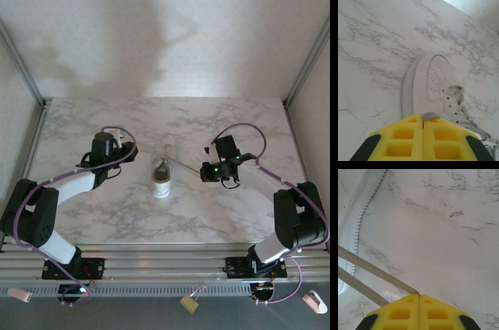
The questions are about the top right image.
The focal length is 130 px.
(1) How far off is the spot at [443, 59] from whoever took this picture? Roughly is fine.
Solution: Roughly 249 mm.
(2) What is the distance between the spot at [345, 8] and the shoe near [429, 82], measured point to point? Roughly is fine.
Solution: Roughly 191 mm.
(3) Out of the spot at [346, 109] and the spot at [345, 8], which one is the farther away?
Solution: The spot at [345, 8].
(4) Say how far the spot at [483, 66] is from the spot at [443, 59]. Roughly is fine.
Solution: Roughly 271 mm.
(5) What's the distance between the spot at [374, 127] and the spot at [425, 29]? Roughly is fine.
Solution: Roughly 258 mm.
